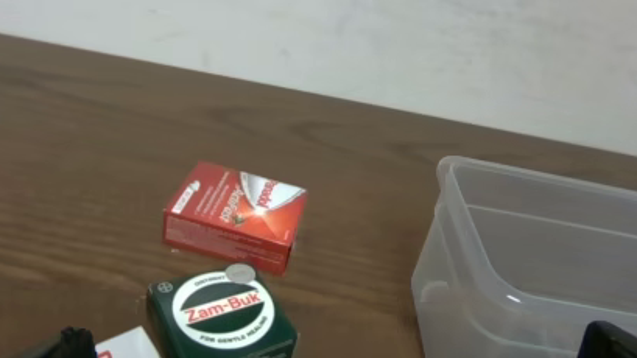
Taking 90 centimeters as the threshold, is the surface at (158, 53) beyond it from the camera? No.
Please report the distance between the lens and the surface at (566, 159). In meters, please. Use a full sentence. In camera coordinates, the surface at (566, 159) has a depth of 0.620 meters.
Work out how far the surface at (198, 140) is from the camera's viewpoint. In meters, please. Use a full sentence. The camera sees the surface at (198, 140) at a depth of 0.469 meters.
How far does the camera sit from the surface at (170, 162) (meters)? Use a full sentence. Relative to the camera, the surface at (170, 162) sits at a depth of 0.431 meters.
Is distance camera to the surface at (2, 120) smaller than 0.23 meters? No.
